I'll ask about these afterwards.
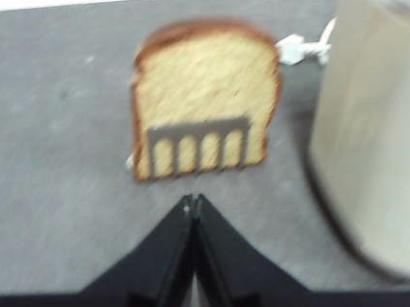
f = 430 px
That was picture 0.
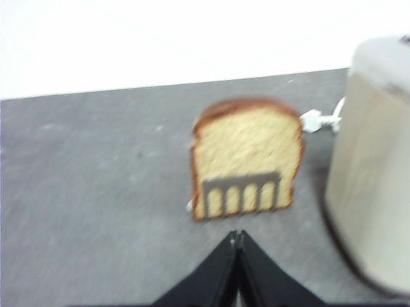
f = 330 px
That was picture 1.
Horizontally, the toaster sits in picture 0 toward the right.
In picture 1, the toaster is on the right.
